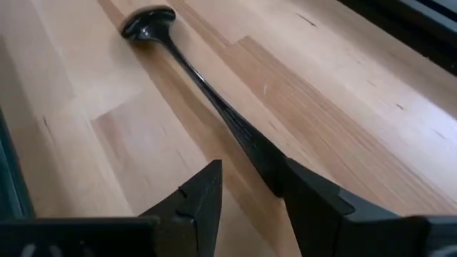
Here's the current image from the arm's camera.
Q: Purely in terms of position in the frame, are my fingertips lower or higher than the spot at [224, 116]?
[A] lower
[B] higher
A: A
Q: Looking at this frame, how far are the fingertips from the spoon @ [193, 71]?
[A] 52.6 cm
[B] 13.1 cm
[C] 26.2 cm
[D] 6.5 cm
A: D
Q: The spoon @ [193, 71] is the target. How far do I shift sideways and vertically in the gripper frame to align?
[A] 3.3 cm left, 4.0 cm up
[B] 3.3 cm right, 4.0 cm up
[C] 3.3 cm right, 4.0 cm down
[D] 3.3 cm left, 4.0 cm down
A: A
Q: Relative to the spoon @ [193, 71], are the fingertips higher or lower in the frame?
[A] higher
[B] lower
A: B
